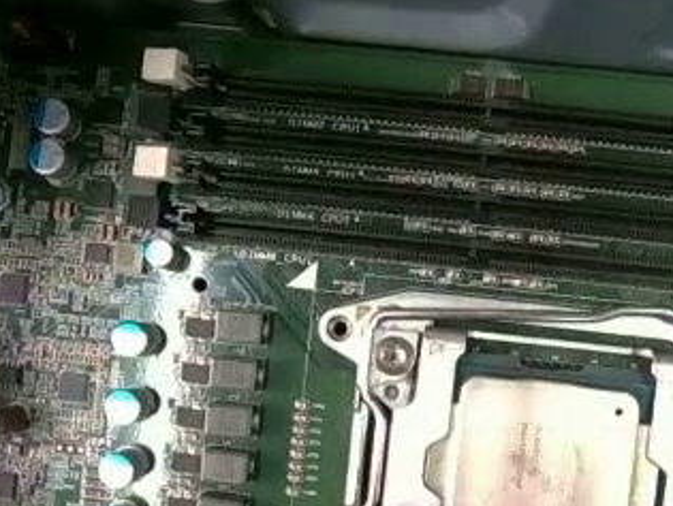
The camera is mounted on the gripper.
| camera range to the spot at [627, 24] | 17.0 cm |
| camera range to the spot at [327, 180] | 18.9 cm |
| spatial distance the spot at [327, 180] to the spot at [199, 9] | 4.5 cm |
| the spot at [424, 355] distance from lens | 18.0 cm |
